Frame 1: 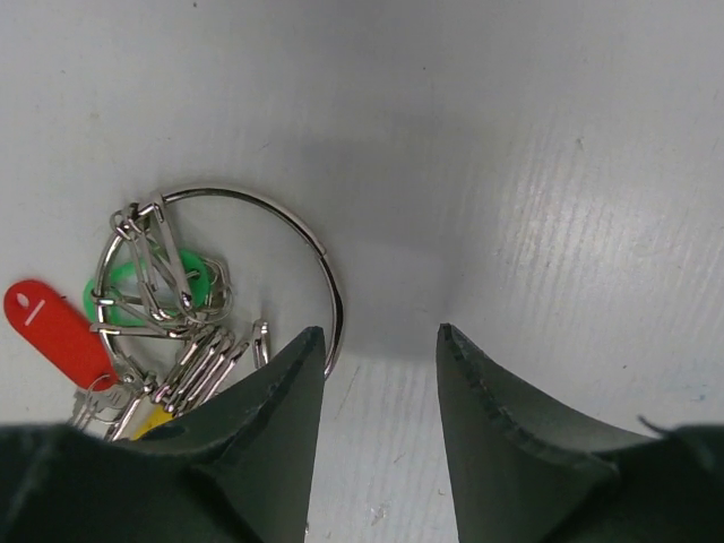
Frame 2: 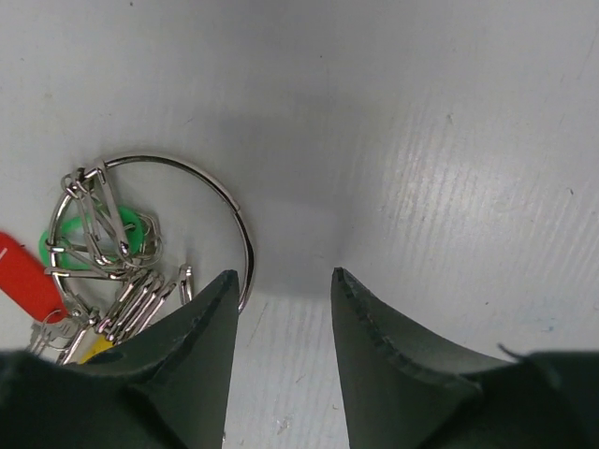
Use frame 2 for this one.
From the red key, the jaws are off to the right as seen in the photo.
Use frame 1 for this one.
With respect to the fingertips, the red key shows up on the left side of the frame.
